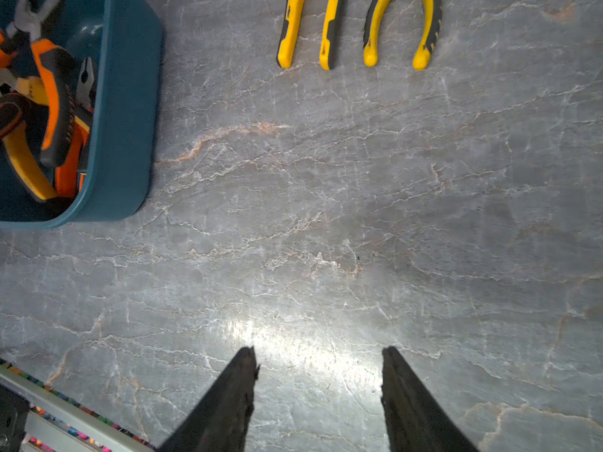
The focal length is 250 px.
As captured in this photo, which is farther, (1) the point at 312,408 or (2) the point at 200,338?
(2) the point at 200,338

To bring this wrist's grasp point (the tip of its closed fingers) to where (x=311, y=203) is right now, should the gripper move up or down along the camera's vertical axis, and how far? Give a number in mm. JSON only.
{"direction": "up", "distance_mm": 66}

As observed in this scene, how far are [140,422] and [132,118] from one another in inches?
10.69

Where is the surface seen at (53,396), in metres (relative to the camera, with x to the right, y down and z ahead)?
(-0.267, 0.171, 0.294)

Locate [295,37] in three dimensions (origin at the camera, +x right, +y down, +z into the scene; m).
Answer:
(-0.005, -0.158, 0.225)

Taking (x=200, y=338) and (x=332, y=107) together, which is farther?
(x=200, y=338)

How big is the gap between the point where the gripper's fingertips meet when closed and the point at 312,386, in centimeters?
13.5

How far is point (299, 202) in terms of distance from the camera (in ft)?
0.732

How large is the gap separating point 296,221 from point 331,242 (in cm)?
3.6

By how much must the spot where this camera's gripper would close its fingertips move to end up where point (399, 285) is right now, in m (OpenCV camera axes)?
(0.071, -0.006, 0.098)

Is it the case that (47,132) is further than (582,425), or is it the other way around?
(47,132)

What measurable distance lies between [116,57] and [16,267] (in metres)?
0.280

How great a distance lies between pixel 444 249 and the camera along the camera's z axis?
186 mm

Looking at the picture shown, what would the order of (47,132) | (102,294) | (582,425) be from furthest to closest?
(102,294), (47,132), (582,425)

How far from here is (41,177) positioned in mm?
258

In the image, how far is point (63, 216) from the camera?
0.214 metres

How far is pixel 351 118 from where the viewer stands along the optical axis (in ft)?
0.701

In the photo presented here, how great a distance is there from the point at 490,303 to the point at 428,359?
0.058 m

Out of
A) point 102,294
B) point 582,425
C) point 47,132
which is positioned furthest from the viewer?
point 102,294

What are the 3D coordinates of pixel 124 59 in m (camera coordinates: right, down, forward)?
(-0.158, -0.140, 0.233)

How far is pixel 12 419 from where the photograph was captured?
0.295 meters

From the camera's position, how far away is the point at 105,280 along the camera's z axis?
28.4 centimetres

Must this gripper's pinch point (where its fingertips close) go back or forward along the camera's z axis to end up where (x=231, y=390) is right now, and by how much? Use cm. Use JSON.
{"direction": "back", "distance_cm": 2.1}

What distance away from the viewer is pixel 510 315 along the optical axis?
0.171 metres

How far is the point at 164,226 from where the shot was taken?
0.870ft

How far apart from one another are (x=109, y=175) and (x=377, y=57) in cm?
24.7

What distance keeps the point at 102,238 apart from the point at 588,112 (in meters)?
0.444
